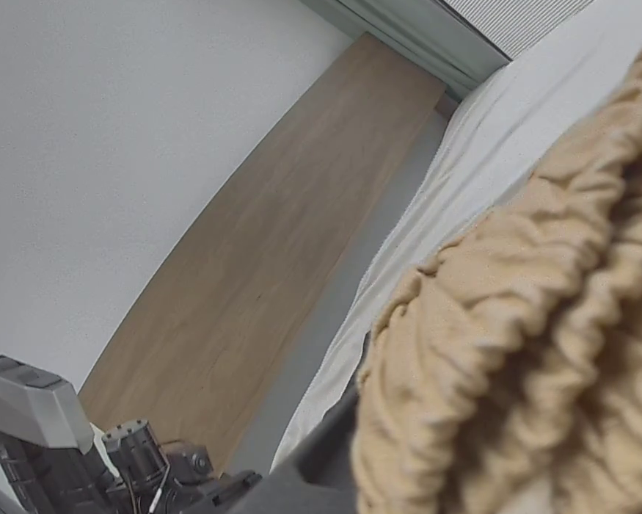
Q1. How far off is the point at (249, 52) from whoever took this picture, in inches? A rough figure will do.
A1. 49 in

Q2. Need depth of the point at (334, 153) from the camera. (Unit: inches) A rough figure will do.
A2. 47 in

Q3. For this photo, is the point at (289, 142) or the point at (464, 205) closer to the camera?
A3. the point at (464, 205)

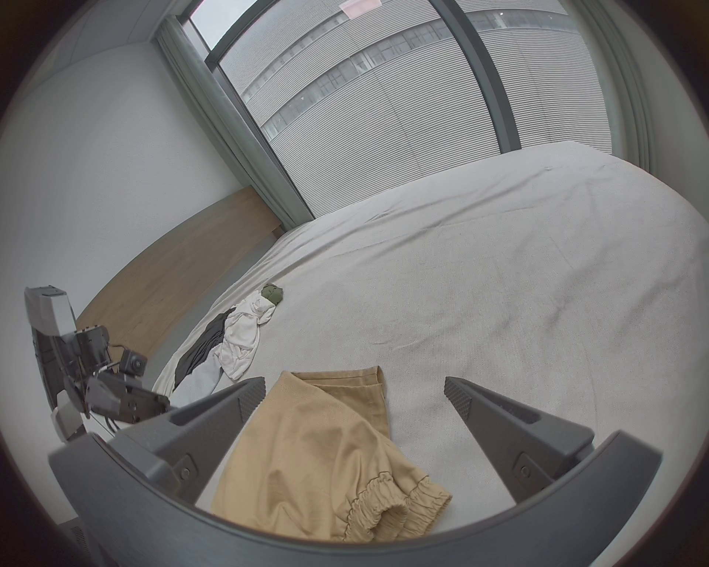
Q4. How far off is the point at (423, 372) from whoever took this picture, in inches? A rough figure will do.
A4. 8 in

Q5. Need depth of the point at (514, 186) from the camera. (Unit: inches) A rough figure will do.
A5. 16 in

Q6. For this photo, is the point at (348, 389) or the point at (197, 167) closer to the camera?
A6. the point at (348, 389)

